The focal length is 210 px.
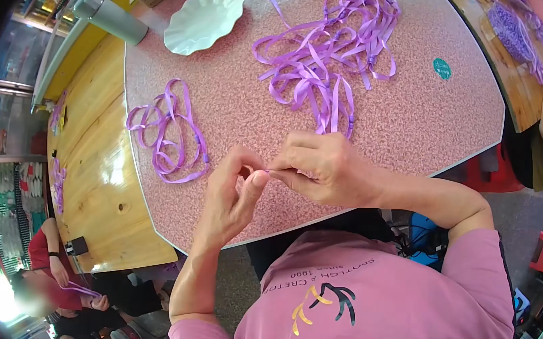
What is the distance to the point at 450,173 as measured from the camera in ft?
2.769

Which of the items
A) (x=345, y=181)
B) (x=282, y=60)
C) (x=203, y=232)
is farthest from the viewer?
(x=282, y=60)

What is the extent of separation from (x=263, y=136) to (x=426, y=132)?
0.285m

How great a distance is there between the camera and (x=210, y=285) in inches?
11.61

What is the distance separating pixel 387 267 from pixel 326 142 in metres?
0.182

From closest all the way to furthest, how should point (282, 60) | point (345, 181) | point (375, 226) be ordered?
point (345, 181), point (282, 60), point (375, 226)

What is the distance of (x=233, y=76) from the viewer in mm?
349

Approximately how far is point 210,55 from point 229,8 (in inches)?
4.67

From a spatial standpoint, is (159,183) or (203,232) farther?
(159,183)

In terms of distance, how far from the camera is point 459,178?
0.827 meters

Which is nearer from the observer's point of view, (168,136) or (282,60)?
(282,60)

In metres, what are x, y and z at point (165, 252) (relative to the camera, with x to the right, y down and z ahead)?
(-0.274, 0.207, 0.454)

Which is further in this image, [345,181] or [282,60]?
[282,60]

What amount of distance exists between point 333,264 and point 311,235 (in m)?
0.149

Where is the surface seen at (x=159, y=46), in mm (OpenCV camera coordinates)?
(-276, -295, 386)

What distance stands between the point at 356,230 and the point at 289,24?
447mm

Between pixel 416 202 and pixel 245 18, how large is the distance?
442mm

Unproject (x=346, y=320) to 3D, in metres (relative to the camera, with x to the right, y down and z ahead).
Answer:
(0.077, 0.163, 0.170)

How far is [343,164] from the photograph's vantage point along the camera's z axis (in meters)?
0.197

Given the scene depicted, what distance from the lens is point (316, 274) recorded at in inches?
10.74

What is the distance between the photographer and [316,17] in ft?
1.030

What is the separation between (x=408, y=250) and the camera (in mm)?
601

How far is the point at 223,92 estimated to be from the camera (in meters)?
0.354
